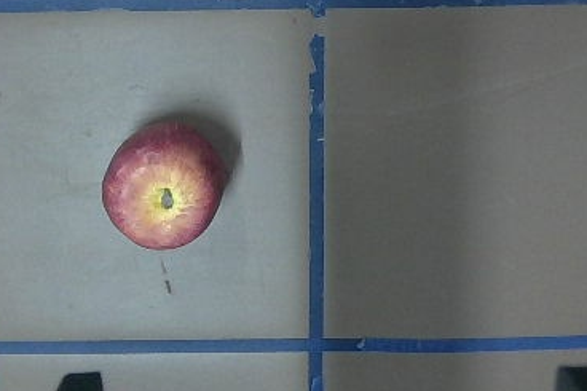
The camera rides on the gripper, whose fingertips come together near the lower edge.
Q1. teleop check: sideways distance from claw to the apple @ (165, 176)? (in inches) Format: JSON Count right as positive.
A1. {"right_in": -2.9}

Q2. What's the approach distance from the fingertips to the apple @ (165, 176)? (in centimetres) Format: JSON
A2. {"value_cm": 27.2}

